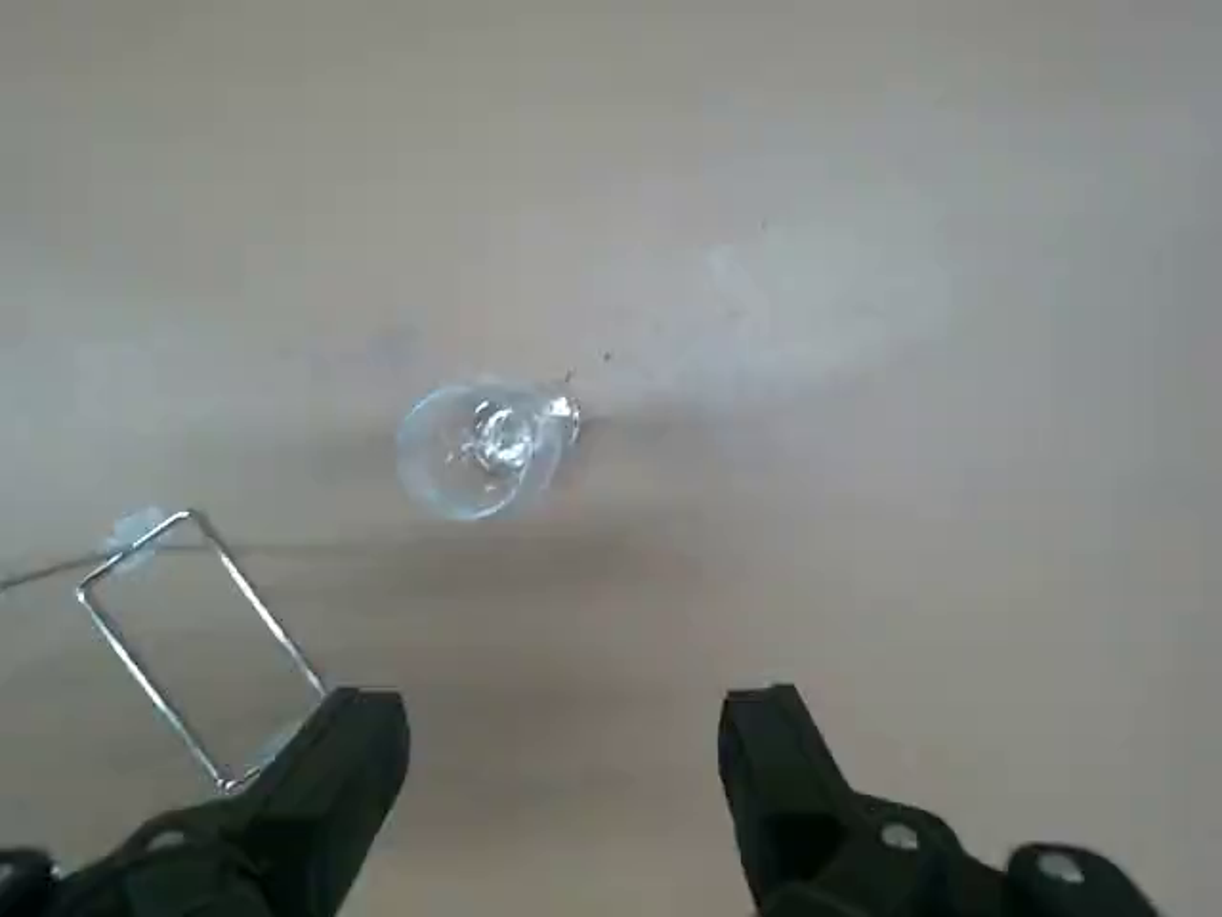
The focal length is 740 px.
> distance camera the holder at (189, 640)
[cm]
I'd estimate 57 cm.
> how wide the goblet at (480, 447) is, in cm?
Around 13 cm across.
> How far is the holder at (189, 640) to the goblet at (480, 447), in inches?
About 11 in, straight-line.
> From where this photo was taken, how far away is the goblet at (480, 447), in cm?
The depth is 54 cm.
